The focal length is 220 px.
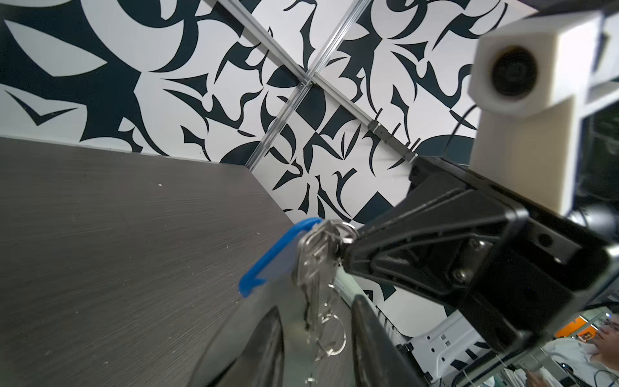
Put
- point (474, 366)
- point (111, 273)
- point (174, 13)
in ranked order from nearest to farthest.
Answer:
1. point (111, 273)
2. point (174, 13)
3. point (474, 366)

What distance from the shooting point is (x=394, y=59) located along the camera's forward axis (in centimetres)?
75.4

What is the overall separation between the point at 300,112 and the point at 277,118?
0.10 metres

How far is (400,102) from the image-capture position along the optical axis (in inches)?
29.20

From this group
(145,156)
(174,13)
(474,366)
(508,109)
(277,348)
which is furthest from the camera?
(474,366)

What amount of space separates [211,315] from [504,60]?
1.526ft

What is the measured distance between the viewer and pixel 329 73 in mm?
845

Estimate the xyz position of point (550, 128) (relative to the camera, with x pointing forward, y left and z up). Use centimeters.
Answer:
(9.6, -10.4, 2.3)

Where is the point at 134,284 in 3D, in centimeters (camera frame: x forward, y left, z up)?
(33.1, 28.1, -14.3)

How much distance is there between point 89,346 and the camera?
25.6 cm

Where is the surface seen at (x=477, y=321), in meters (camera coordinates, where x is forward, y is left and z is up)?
(0.121, -0.089, -0.071)

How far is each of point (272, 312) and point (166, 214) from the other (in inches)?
19.45

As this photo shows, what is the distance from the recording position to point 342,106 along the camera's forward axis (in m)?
0.82

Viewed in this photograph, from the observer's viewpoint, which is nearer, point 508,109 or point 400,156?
point 508,109

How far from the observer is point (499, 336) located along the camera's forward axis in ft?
0.36

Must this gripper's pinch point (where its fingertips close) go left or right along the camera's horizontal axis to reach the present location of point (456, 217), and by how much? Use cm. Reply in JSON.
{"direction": "right", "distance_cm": 6.8}

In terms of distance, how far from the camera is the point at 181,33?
1.573ft

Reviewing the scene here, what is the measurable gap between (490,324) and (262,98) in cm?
80.7

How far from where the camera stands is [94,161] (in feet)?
1.45

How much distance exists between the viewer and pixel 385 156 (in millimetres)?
760

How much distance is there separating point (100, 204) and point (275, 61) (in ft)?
1.91

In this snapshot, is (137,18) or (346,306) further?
(346,306)

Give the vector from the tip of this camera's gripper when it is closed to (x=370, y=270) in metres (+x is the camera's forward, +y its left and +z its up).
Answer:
(0.019, -0.028, 0.009)

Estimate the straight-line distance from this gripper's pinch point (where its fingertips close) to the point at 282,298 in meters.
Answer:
0.01

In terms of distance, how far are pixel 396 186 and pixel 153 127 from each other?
738mm

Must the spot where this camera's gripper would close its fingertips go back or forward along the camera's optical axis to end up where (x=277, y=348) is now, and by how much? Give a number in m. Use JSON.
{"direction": "back", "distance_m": 0.020}

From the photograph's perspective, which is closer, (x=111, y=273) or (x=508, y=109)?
(x=508, y=109)
